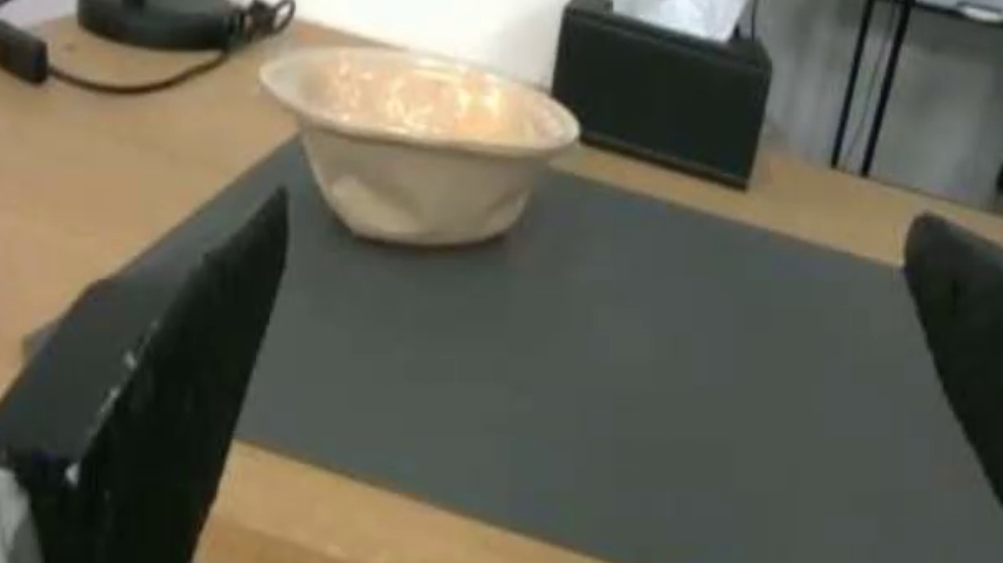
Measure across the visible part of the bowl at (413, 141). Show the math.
Actual size ≈ 13.7 cm
Edge pixels: (398, 242), (427, 54)
Apparent size = √((427 − 398)² + (242 − 54)²) = 190 px
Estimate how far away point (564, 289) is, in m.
0.524
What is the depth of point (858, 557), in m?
0.369
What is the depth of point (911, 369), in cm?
53.1
